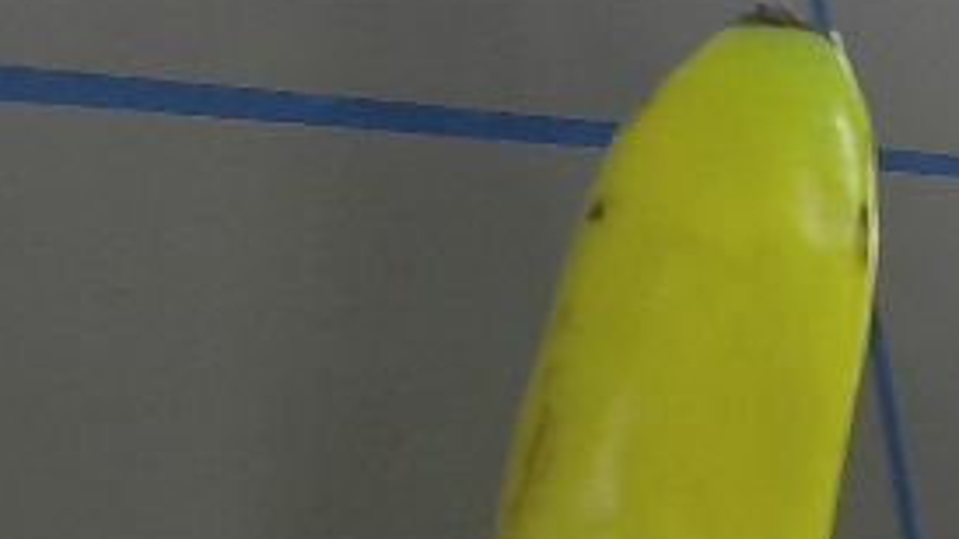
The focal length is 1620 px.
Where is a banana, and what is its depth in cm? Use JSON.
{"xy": [684, 421], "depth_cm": 17.3}
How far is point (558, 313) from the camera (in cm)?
18.8
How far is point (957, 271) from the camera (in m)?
0.716
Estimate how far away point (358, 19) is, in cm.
52.5
